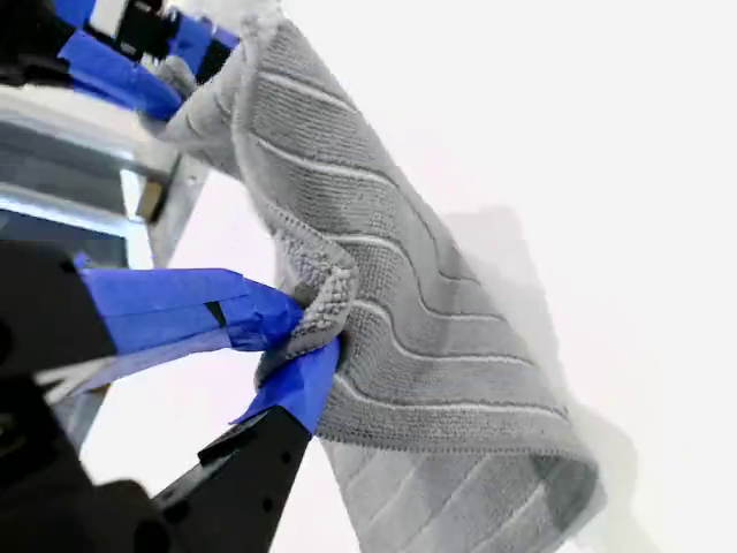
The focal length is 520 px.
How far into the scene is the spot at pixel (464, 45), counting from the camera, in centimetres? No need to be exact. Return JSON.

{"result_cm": 31}

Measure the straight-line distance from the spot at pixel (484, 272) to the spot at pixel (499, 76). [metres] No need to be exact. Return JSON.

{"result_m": 0.11}

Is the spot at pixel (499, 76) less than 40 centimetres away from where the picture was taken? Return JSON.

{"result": true}

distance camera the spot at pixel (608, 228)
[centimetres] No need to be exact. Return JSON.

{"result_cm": 21}

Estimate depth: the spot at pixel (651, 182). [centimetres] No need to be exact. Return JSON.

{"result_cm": 20}

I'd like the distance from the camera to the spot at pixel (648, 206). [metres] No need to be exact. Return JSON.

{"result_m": 0.20}

